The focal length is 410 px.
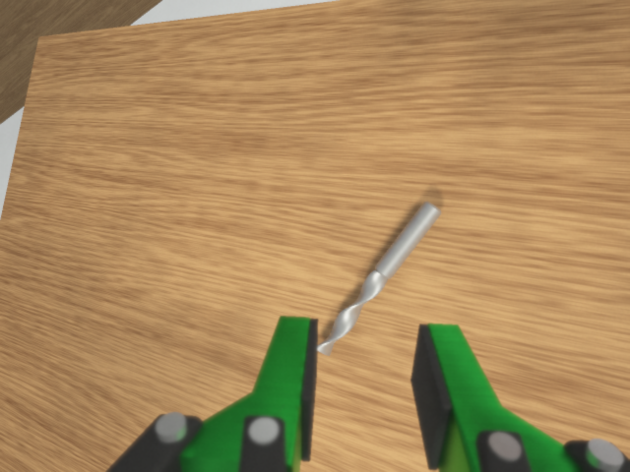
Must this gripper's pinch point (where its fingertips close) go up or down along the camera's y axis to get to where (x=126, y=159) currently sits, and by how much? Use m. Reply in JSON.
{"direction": "up", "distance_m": 0.084}

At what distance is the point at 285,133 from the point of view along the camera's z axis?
242 millimetres

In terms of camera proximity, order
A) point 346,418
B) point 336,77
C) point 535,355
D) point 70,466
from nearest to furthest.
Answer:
point 535,355 → point 346,418 → point 336,77 → point 70,466

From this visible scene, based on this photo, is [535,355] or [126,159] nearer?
[535,355]

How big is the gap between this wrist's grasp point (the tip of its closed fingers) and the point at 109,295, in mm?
246

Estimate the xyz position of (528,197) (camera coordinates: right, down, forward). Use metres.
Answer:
(0.097, -0.018, 0.184)

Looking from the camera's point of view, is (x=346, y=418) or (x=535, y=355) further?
(x=346, y=418)

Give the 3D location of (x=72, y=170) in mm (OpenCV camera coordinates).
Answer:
(-192, -52, 321)

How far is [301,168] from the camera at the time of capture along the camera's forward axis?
235mm

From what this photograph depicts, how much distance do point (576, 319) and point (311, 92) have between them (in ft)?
0.58

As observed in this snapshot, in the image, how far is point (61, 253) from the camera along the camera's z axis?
0.32m

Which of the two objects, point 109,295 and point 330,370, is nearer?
point 330,370

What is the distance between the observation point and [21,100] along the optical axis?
6.284 feet

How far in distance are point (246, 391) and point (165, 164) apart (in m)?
0.16

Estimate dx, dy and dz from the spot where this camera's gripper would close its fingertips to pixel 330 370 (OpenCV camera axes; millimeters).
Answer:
(-4, 43, 114)

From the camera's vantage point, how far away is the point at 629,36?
0.17 m

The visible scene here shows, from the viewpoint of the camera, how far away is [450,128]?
0.663ft

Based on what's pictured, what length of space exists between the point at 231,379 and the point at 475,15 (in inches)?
9.30

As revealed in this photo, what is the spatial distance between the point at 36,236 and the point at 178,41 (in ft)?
0.64

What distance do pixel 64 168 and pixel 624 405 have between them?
38.2 centimetres

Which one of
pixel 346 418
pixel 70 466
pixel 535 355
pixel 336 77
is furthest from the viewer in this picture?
pixel 70 466

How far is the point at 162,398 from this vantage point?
0.845ft

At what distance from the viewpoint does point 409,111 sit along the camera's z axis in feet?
0.69

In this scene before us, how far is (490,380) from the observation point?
0.597ft

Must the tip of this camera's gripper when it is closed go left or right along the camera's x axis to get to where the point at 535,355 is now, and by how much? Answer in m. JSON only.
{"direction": "right", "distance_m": 0.083}

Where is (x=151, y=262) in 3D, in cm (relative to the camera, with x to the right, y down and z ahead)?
(-11.1, 1.8, 27.5)

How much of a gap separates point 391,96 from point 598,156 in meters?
0.10
